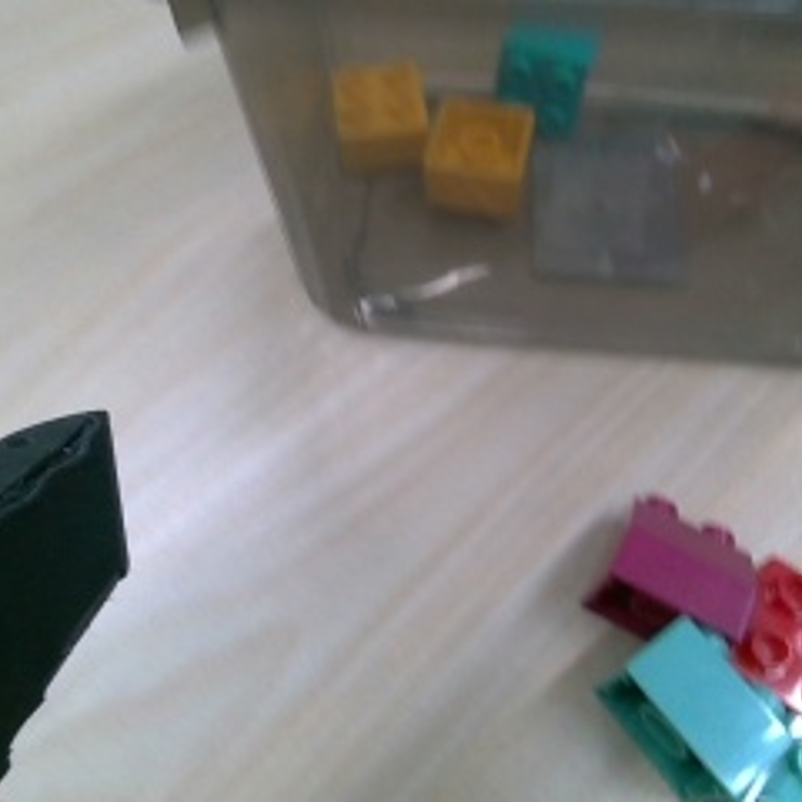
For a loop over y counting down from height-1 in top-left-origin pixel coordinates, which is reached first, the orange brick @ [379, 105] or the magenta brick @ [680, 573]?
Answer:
the magenta brick
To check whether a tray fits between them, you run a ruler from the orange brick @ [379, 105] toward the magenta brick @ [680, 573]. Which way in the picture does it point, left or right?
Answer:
right
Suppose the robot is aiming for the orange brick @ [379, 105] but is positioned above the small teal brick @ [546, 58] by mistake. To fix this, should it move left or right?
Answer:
left
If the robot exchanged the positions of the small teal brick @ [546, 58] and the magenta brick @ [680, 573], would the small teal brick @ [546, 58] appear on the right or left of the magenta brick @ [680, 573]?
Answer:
right
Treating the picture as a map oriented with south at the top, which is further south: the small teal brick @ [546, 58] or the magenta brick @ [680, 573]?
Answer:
the small teal brick
